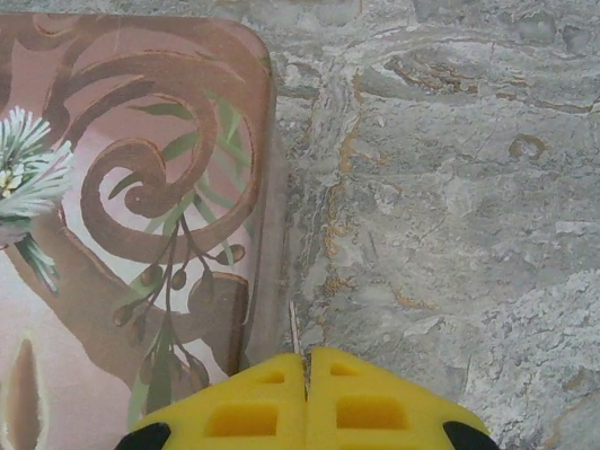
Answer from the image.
The image puts the surface at (12, 331) at a depth of 3.7 inches.
The estimated depth of the surface at (246, 403) from the camera is 2.9 inches.
Seen from the camera, the surface at (318, 213) lies at a depth of 7.2 inches.
